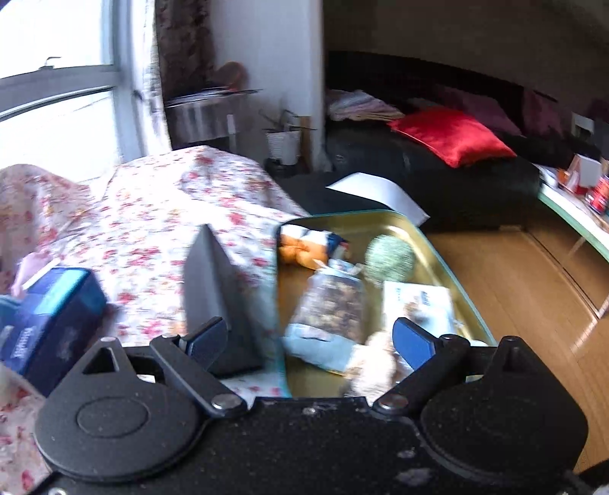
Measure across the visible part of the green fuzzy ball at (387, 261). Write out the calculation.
Actual size ≈ 5.8 cm
Edge pixels: (365, 259), (415, 265)
Size in the image = √((415 - 365)² + (265 - 259)²) = 50 px
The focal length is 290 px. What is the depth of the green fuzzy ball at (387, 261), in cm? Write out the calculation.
Distance from the camera = focal length × actual size / size in the image = 290 × 5.8 / 50 = 33.6 cm
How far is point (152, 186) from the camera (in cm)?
54.2
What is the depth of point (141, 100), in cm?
103.0
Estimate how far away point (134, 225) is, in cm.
42.5
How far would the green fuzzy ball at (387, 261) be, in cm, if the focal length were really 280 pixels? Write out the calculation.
Distance from the camera = focal length × actual size / size in the image = 280 × 5.8 / 50 = 32.5 cm
